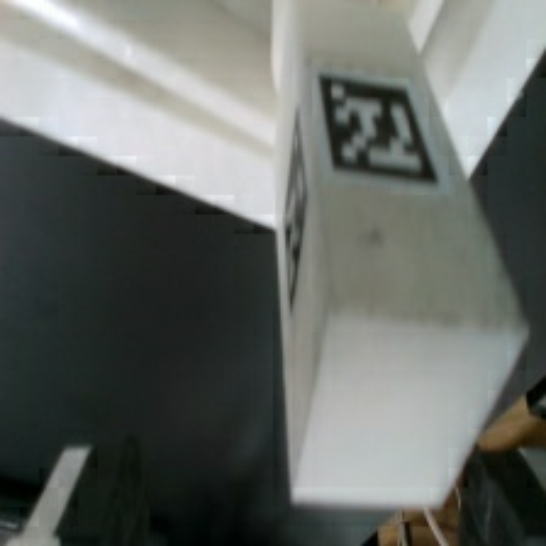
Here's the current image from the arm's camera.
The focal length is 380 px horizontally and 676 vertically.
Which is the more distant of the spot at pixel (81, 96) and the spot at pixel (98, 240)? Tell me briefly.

It would be the spot at pixel (98, 240).

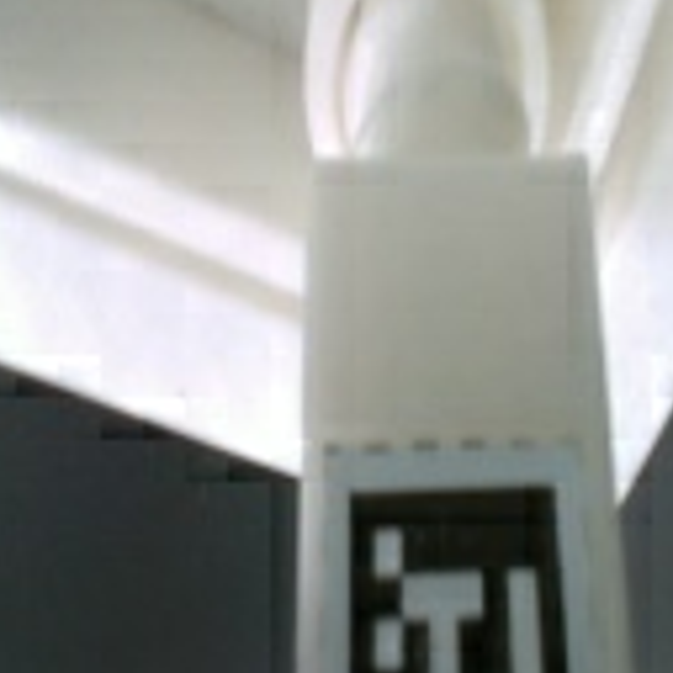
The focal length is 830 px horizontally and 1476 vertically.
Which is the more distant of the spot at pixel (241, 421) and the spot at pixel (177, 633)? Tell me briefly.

It would be the spot at pixel (177, 633).

